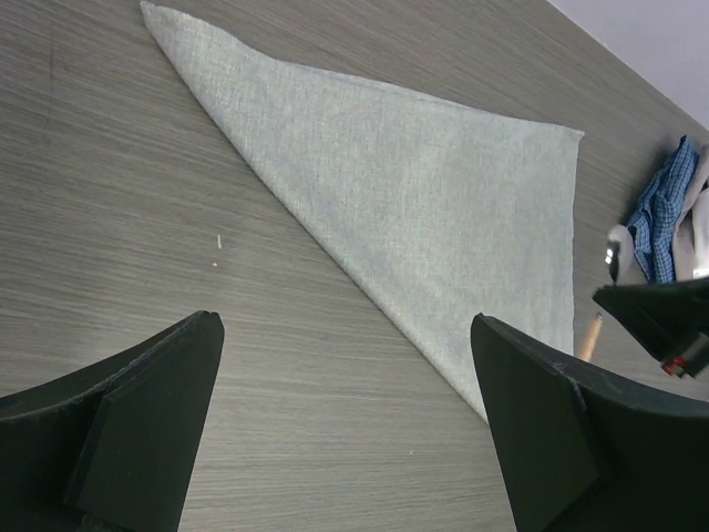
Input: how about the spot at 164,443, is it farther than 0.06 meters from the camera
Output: yes
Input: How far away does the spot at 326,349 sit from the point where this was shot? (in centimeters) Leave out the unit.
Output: 38.1
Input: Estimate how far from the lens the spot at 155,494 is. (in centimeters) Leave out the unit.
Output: 9.9
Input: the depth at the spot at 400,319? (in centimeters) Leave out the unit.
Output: 40.2
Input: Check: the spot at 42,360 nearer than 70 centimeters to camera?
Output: yes
